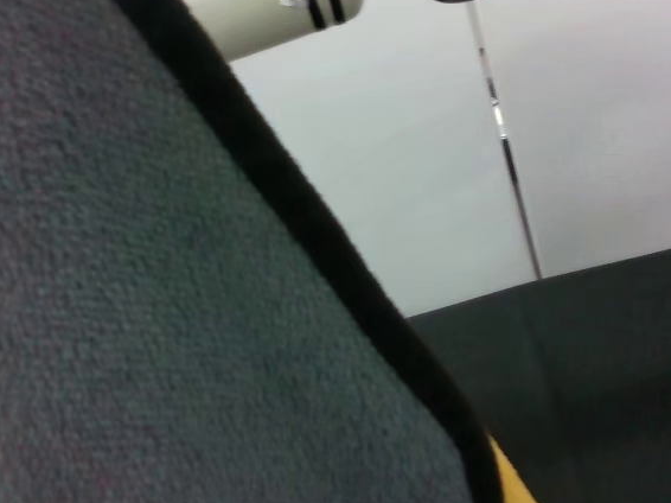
Input: Estimate the distance from the camera to the tablecloth at (x=605, y=345).
Output: ~56.0 centimeters
Input: depth from camera for the surface at (x=668, y=24)
Output: ~61.7 centimeters
Input: Is the separation between the surface at (x=379, y=240) and the camera under 100 centimeters? Answer yes or no.
Output: Yes
Input: The surface at (x=493, y=228) and the surface at (x=569, y=470): which is further from the camera?
Output: The surface at (x=493, y=228)
Input: Answer this for the image: the surface at (x=668, y=338) closer to the camera than the surface at (x=369, y=46)? Answer yes or no.
Output: Yes
Input: Quick one: depth of the surface at (x=377, y=57)?
Output: ~65.9 centimeters
Input: How far is the tablecloth at (x=605, y=345) located from the surface at (x=668, y=24)?
Output: ~28.1 centimeters
